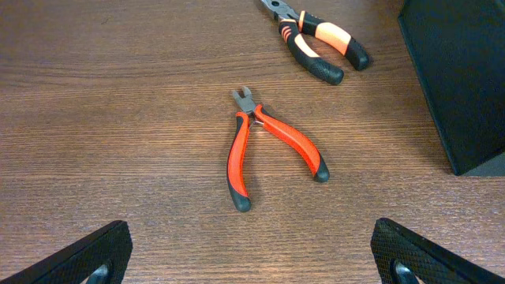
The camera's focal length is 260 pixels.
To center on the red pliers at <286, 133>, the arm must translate right.
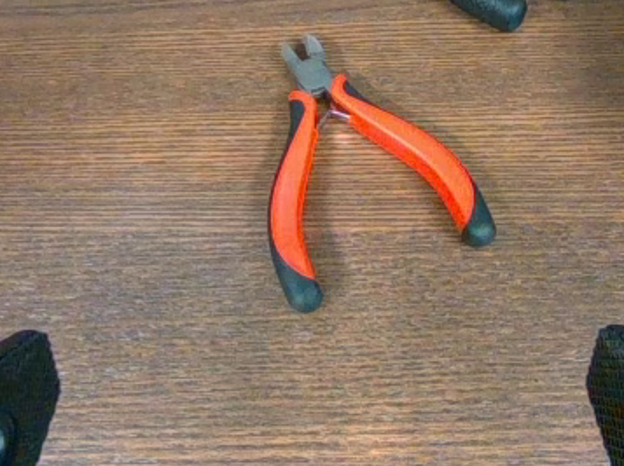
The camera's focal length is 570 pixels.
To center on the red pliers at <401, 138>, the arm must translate right.
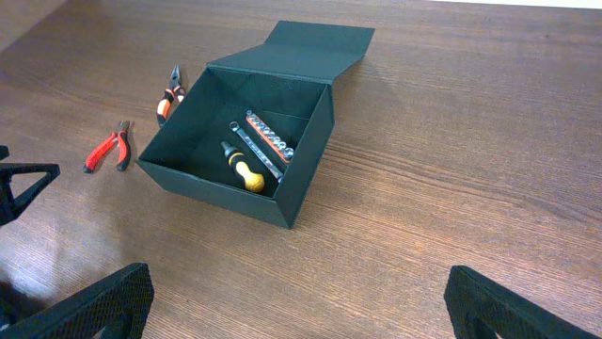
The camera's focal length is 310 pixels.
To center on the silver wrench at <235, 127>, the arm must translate left.
